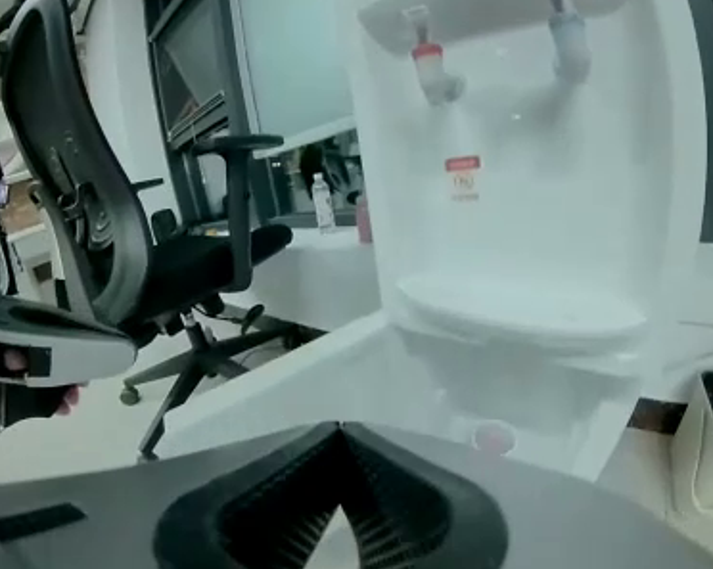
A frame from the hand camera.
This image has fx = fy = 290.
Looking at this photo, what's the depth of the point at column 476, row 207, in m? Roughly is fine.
0.25 m
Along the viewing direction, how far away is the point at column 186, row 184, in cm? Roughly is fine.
179 cm
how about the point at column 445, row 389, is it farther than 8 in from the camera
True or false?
True
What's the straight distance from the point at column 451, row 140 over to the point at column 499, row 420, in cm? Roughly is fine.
43 cm
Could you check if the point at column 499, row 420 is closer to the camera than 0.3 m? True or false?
False
